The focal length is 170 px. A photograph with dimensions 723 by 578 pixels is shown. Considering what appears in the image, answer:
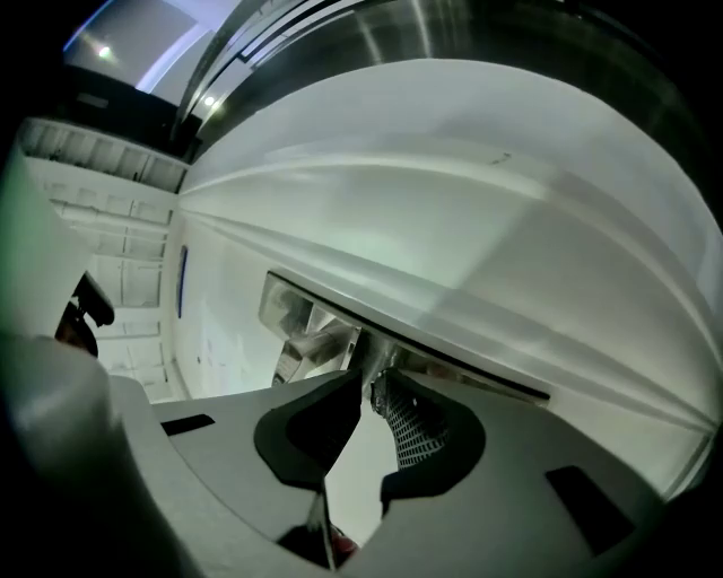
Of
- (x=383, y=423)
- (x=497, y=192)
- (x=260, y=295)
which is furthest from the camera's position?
(x=260, y=295)

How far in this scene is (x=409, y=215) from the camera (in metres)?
0.10

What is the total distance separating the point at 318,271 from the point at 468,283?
0.11 metres

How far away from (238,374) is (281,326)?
18.7cm

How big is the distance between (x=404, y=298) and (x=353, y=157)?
109 mm

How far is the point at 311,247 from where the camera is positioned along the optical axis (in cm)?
14.1

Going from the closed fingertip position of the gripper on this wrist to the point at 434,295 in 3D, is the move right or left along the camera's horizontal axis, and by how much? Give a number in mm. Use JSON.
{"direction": "right", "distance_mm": 51}

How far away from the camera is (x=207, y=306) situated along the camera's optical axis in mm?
326

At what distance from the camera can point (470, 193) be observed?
8.4 centimetres

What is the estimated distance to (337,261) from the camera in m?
0.13

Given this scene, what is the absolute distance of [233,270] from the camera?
0.26 m

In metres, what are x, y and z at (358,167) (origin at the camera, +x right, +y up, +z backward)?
(-0.004, 0.085, -0.107)

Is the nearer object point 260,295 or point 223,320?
point 260,295

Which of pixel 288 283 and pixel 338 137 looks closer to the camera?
pixel 338 137

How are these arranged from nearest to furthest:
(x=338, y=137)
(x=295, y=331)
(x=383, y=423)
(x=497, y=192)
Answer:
1. (x=497, y=192)
2. (x=338, y=137)
3. (x=383, y=423)
4. (x=295, y=331)

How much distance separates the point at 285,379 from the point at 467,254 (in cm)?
14.9

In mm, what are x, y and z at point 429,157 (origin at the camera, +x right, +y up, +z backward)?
(41, 82, -89)

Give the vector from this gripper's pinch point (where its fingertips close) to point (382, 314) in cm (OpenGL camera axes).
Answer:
(2.3, 2.9, -4.4)

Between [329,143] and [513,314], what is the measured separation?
0.609 feet

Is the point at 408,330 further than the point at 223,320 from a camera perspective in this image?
No

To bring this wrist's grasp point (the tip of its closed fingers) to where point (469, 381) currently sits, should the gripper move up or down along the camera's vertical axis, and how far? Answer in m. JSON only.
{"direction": "down", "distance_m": 0.021}

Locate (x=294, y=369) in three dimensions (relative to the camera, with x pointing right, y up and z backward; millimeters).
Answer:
(-51, -60, -112)

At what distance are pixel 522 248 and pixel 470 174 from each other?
2.14 inches

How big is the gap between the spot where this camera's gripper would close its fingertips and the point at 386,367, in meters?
0.04

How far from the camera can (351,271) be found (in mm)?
126

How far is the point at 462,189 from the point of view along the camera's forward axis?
0.279 ft

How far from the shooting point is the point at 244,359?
249 mm
